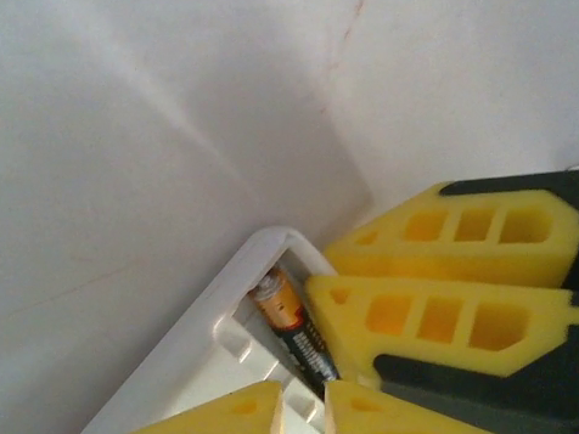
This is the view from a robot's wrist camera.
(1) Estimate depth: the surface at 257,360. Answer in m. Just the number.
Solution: 0.112
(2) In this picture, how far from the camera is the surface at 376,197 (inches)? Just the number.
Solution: 5.6
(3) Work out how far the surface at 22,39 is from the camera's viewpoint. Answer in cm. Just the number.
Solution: 9.7
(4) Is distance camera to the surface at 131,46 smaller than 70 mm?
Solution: No.
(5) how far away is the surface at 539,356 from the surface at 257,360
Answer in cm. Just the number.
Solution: 6.0
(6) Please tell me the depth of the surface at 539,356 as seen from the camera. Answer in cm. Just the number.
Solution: 8.0
